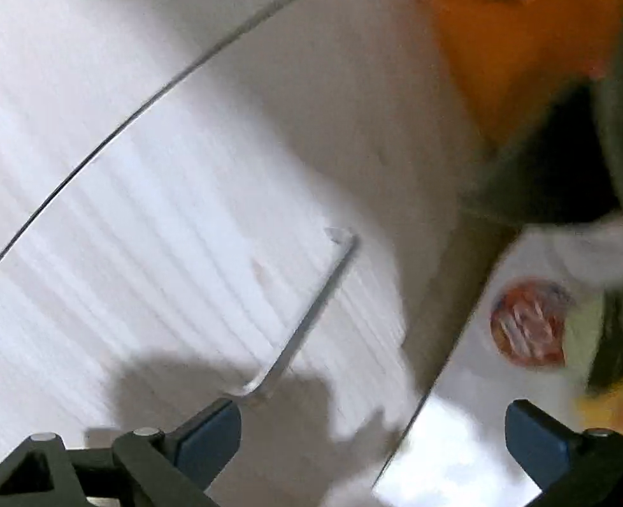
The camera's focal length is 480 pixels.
Input: Where along the depth axis is pixel (398, 428), counting from the camera?
Output: 33.3 cm
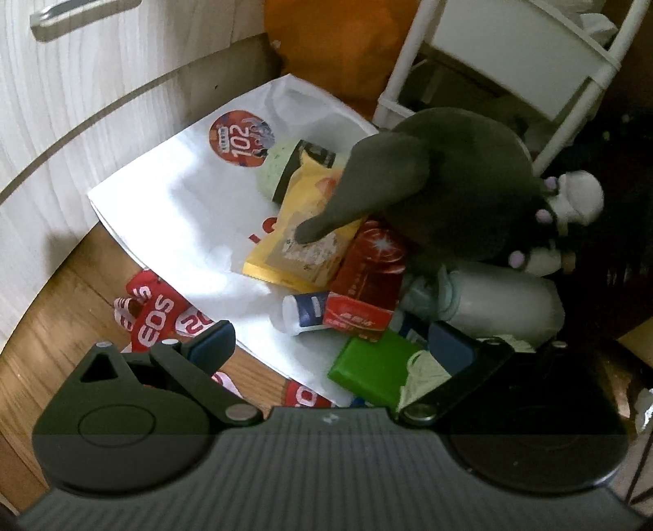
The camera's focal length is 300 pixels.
Input: Where along the depth axis is pixel (365, 348), counting from the camera?
Output: 21.0 cm
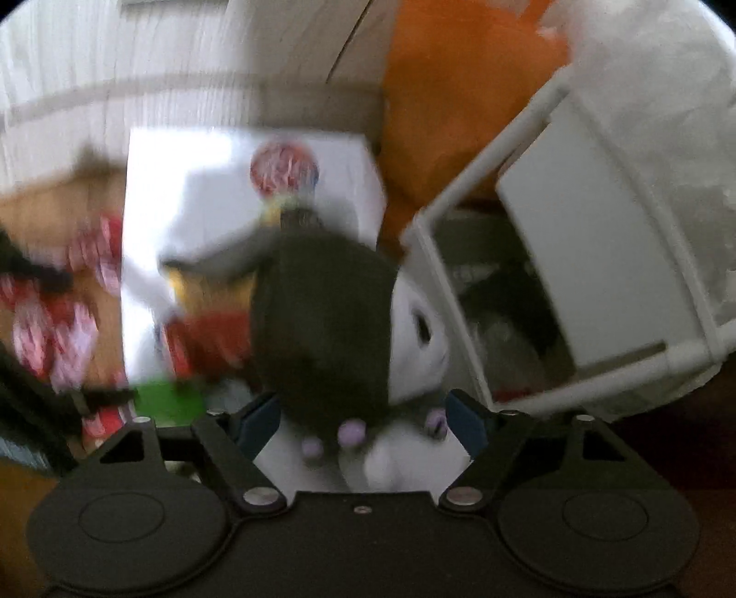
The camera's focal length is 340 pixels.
Input: Where along the depth axis is pixel (188, 52), counting from the camera?
Output: 23.0 cm
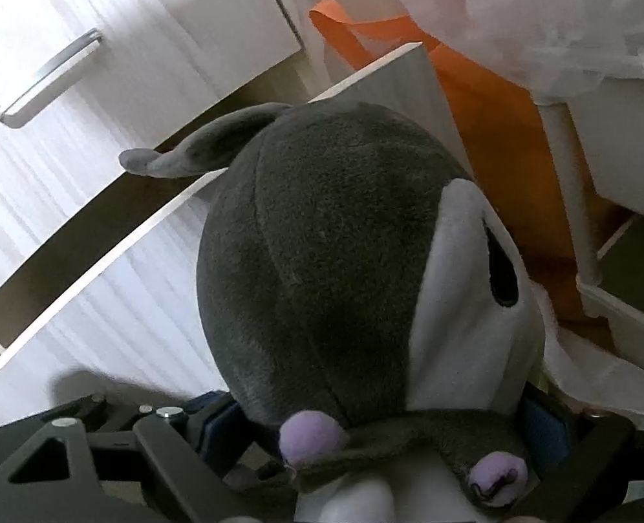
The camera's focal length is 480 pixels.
Input: Where along the depth axis is pixel (242, 304), counting from the camera?
Output: 10.1 cm
